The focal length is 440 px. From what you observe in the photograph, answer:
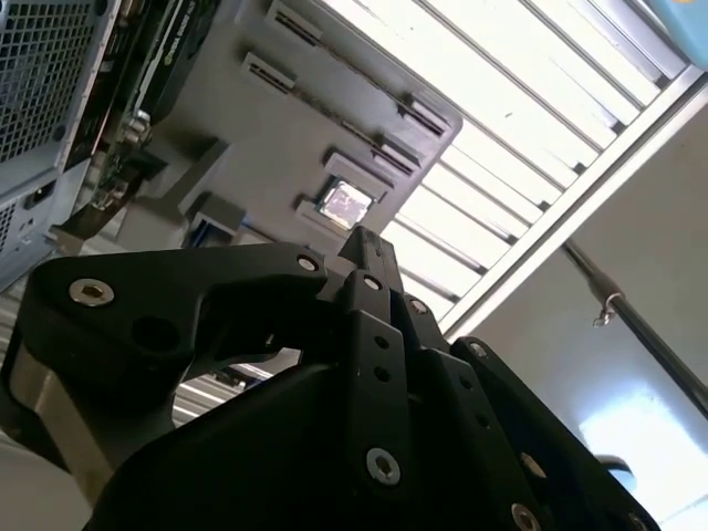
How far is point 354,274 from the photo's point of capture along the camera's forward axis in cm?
12.1

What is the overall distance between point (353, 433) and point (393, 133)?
0.977 ft

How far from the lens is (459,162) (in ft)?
1.169

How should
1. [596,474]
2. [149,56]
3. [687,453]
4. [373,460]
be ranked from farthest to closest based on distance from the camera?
[687,453]
[149,56]
[596,474]
[373,460]

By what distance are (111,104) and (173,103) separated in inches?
2.45

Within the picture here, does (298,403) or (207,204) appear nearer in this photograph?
(298,403)

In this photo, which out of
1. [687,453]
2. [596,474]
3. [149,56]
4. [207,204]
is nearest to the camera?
[596,474]

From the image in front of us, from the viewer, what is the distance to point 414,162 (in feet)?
1.134

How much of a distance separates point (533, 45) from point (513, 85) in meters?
0.029

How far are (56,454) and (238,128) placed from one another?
0.295 m

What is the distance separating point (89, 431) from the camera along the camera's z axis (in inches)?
2.47

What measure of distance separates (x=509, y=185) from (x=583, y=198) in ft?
0.220

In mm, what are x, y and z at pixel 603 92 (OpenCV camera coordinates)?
(189, -131, 328)

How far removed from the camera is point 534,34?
30.7 cm

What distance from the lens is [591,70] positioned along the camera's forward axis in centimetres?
32.0

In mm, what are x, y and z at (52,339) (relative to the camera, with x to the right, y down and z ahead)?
(-46, 11, 66)

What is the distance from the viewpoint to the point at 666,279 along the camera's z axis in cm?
129.6

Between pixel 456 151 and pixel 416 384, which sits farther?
pixel 456 151

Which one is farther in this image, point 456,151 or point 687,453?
point 687,453

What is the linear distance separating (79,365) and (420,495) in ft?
0.179

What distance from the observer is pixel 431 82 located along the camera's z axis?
32.3 cm

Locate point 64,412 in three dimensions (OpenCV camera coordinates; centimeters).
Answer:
(-4.4, 2.3, 6.6)

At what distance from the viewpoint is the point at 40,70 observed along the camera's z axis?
0.704ft
